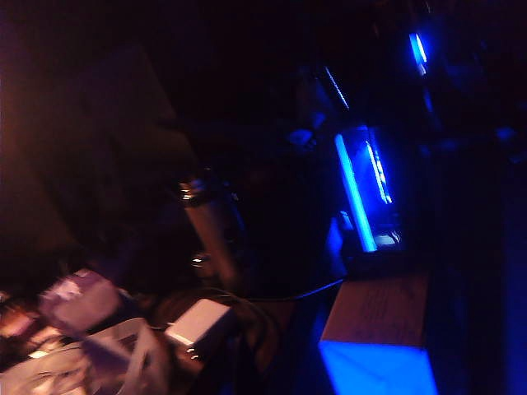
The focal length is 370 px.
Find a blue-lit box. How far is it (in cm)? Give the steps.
Pixel: (374, 353)
Opposite edges: (318, 344), (423, 335)
Span in pixels = √((423 - 318)² + (344 - 335)²) = 105 px
Real span ≈ 11.3 cm
Depth = focal length · real span / span in pixels = 370 · 11.3 / 105 = 39.8 cm
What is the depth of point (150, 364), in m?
0.465
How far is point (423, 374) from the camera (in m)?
0.384
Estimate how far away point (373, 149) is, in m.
0.788
